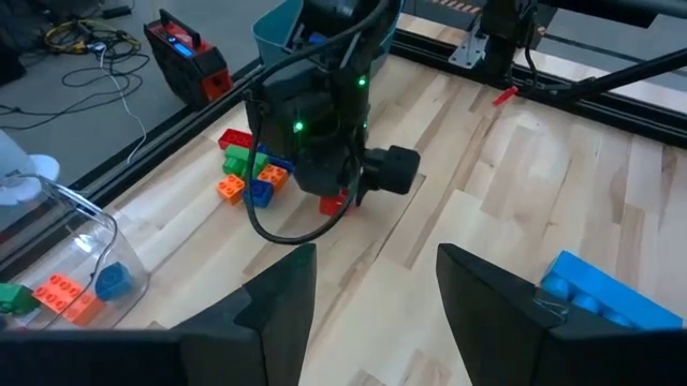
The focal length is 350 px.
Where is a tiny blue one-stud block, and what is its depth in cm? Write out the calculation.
Position in the image: (113, 282)
Opposite edges: (104, 268), (119, 297)
Apparent span = √((119 − 104)² + (297 − 268)²) = 33 px
Real span ≈ 3.8 cm
Distance from the camera = focal length × real span ÷ apparent span = 350 × 3.8 ÷ 33 = 40.3 cm
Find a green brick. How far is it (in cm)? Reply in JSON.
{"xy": [19, 303], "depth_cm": 37.1}
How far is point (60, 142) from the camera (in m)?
1.737
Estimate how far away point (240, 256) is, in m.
0.438
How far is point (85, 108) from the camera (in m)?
1.900
